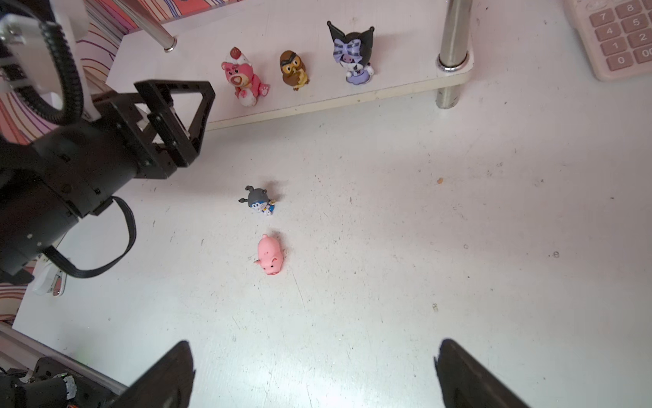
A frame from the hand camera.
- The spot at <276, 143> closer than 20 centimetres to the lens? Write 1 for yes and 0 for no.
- 0
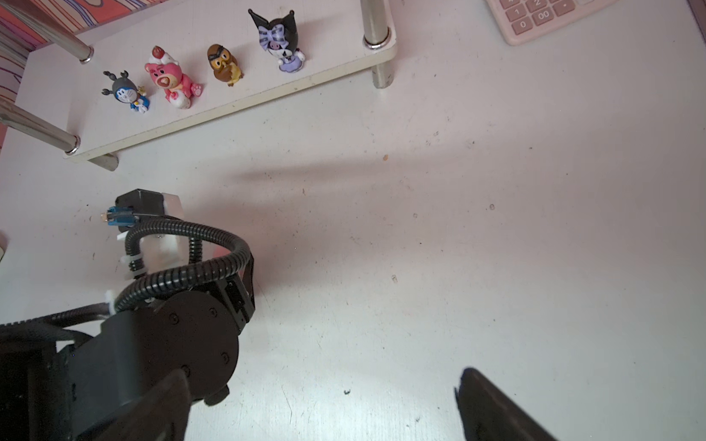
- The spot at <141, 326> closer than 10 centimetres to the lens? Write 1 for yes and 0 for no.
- 0
